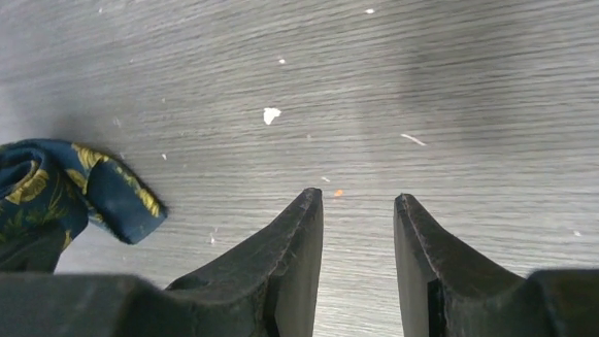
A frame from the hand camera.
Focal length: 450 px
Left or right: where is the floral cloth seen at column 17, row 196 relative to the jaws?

left

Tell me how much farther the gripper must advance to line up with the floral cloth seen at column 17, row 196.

0.050 metres

